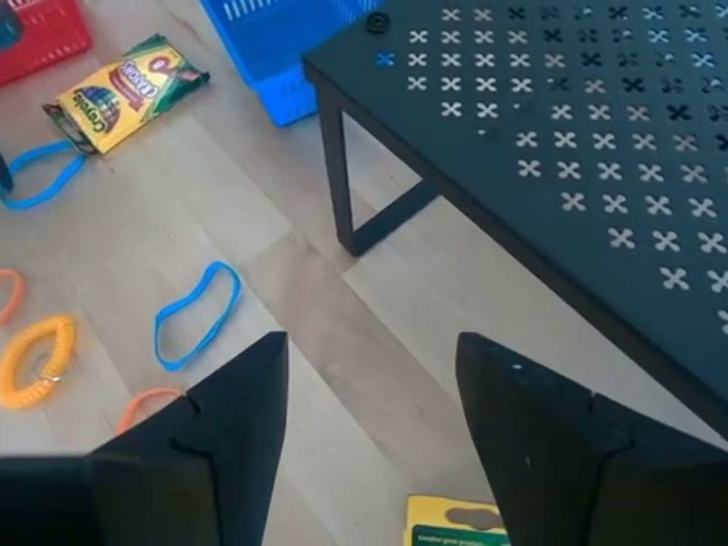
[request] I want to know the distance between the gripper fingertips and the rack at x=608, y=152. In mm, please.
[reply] about 96 mm
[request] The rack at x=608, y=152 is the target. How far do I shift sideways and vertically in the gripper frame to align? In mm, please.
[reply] 71 mm right / 37 mm up
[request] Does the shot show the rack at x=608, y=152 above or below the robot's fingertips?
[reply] above
